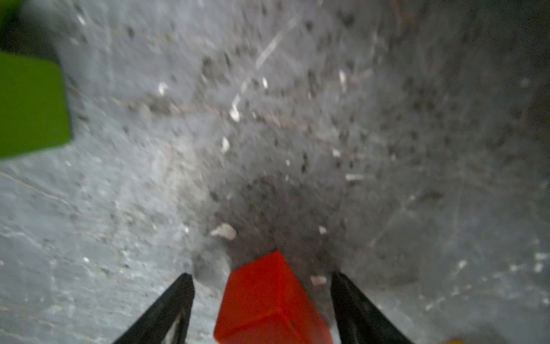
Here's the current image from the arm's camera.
Question: Okay, how far behind pixel column 188, row 15 does pixel column 104, row 173 sit?
Answer: ~2.1 cm

Question: Let me know the depth of pixel column 376, row 91.
Answer: ~6.8 cm

Question: Along the viewing direction, how far away is pixel column 306, row 143?
Answer: ~7.5 cm

Question: From where the camera stands, is pixel column 211, row 22 or pixel column 382, row 285 closer?
Answer: Pixel column 211, row 22

Question: How far into the scene is pixel column 298, row 162, counting from the camera?
Answer: ~7.8 cm

Question: Work out how far pixel column 298, row 162 is from pixel column 211, row 22.
Answer: ~5.5 cm

Question: How distant is pixel column 306, row 143 from pixel column 376, row 91?
Answer: ~2.9 cm

Question: Quick check: how far is pixel column 104, row 173 from pixel column 382, row 285?
Answer: ~13.8 cm

